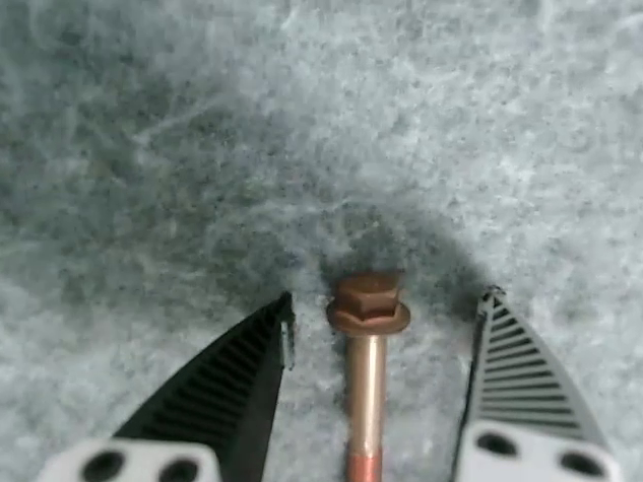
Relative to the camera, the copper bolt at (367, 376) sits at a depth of 11.3 cm.
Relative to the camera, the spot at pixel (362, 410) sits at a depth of 11.7 cm.
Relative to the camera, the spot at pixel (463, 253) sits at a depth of 11.8 cm.
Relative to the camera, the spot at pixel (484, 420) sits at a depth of 7.7 cm.
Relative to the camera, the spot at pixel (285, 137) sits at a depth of 10.7 cm.
